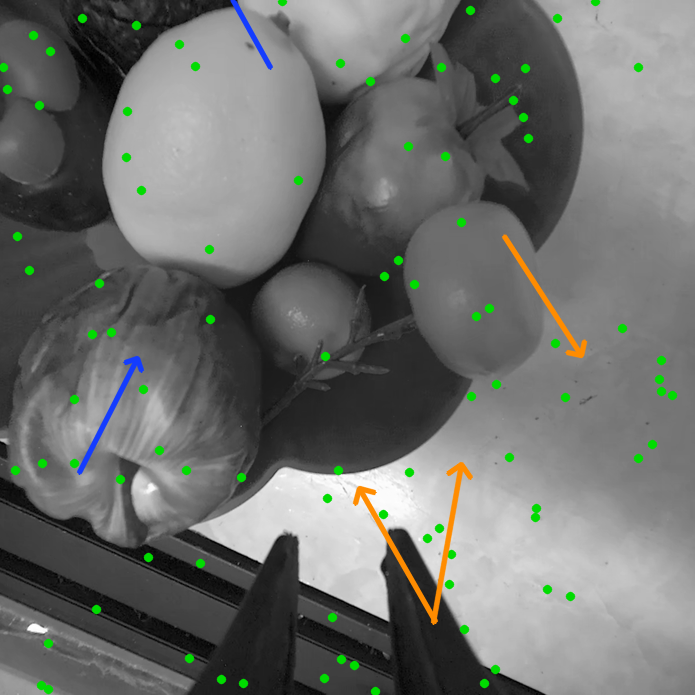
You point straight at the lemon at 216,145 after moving 35 millimetres to the left and 84 millimetres up.
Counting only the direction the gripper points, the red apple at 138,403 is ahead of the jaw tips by 8 millimetres.
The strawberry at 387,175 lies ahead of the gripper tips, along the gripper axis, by 59 millimetres.
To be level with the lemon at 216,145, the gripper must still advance 53 millimetres.
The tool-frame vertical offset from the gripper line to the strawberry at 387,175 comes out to 76 millimetres up.
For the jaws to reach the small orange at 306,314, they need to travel 13 millimetres to the left, 35 millimetres up and 58 millimetres forward.
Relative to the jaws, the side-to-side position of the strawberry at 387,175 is 12 millimetres to the right.
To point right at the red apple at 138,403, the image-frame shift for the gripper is up.
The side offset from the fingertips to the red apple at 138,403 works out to 46 millimetres to the left.
